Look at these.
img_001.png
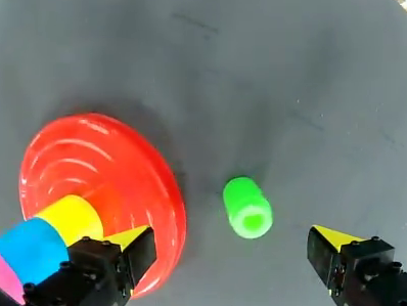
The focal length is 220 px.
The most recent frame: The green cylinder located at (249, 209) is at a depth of 113 mm.
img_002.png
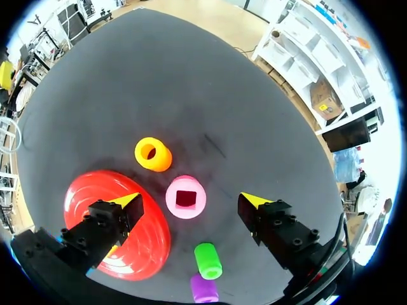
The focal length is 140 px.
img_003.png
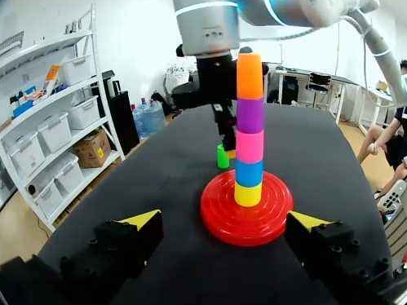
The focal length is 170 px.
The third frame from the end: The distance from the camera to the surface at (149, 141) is 164 mm.
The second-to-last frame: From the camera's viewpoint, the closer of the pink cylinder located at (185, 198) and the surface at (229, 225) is the pink cylinder located at (185, 198).
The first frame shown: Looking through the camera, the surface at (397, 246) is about 167 mm away.
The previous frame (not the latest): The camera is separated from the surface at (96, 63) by 183 mm.
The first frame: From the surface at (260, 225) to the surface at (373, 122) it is 148 mm.
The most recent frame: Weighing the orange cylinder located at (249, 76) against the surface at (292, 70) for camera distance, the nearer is the orange cylinder located at (249, 76).
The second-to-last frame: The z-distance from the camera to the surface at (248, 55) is 1160 mm.
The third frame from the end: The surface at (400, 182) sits 158 mm from the camera.
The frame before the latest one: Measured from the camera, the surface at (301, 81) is 846 mm away.
